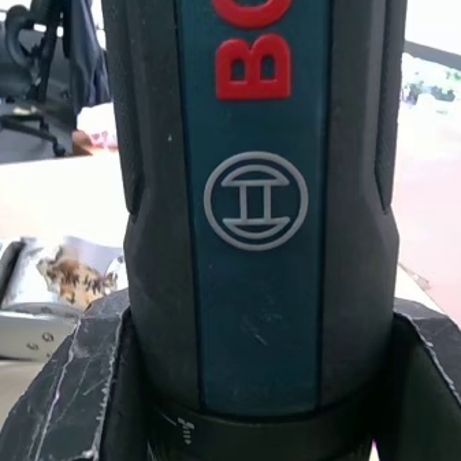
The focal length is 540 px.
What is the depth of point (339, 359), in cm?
6.9
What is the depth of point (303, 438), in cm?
7.2
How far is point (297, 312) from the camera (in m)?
0.07
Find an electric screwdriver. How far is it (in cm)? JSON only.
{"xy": [257, 29], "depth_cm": 5.7}
